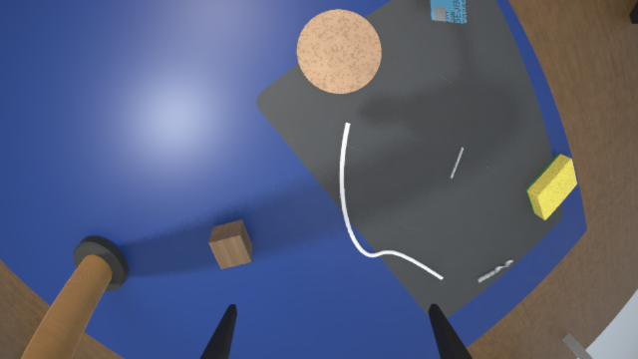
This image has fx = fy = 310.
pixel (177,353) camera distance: 457 millimeters.
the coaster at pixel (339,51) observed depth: 324 millimeters.
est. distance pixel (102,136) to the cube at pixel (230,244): 212 millimeters.
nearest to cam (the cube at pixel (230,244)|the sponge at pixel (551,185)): The cube.
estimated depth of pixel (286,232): 400 millimeters.
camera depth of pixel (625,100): 1205 millimeters.
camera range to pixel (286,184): 376 millimeters.
